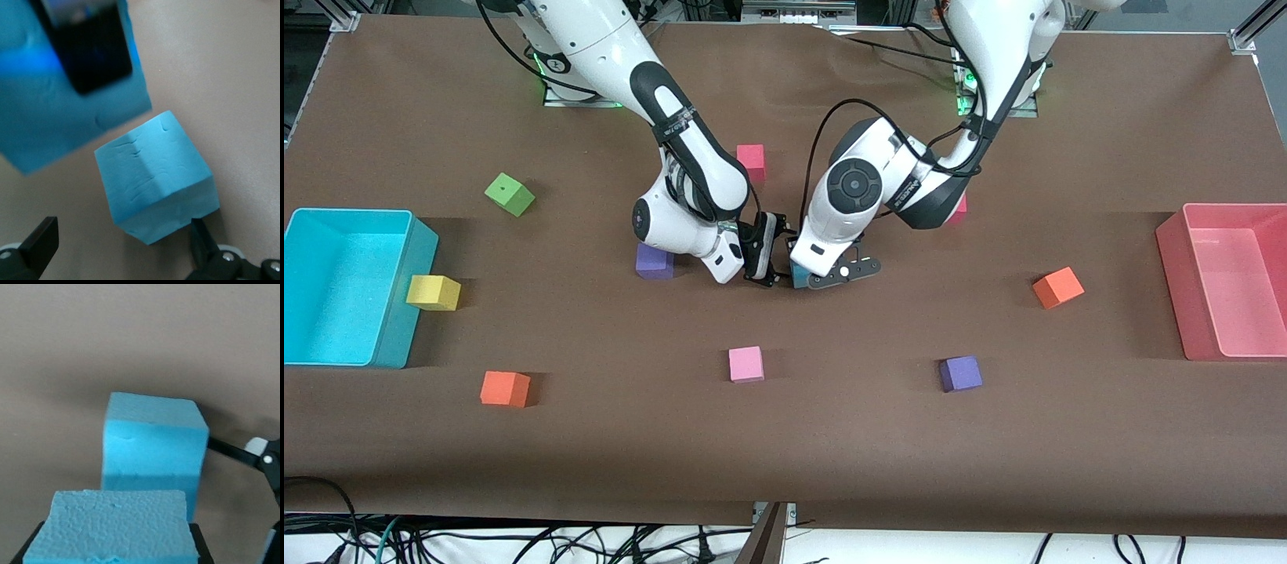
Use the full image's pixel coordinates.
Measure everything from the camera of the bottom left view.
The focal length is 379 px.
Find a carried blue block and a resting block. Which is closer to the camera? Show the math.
Carried blue block: pixel (110, 556), depth ≈ 11.8 cm
Resting block: pixel (152, 454), depth ≈ 21.4 cm
Compare the depths: 11.8 < 21.4
Answer: carried blue block
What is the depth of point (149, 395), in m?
0.27
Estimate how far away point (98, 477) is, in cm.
28.8
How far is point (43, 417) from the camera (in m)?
0.27
